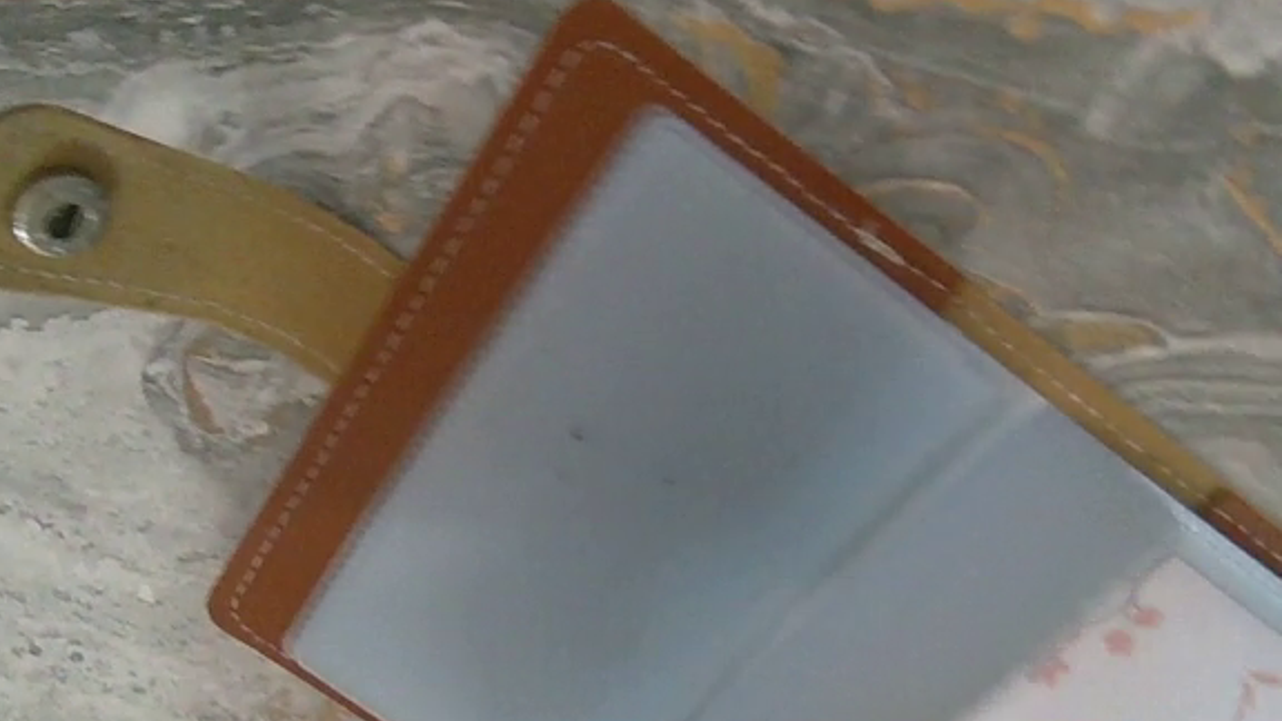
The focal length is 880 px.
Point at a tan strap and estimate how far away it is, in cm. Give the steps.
Position in the image: (201, 241)
Opposite edges: (138, 308), (189, 154)
Size in the image = sqrt((189 - 138)^2 + (308 - 154)^2) = 162 px
Physical size ≈ 2.0 cm
Distance from the camera = focal length * physical size / size in the image = 880 * 2.0 / 162 = 10.9 cm
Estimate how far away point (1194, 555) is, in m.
0.115
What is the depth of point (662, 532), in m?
0.124
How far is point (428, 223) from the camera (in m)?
0.119
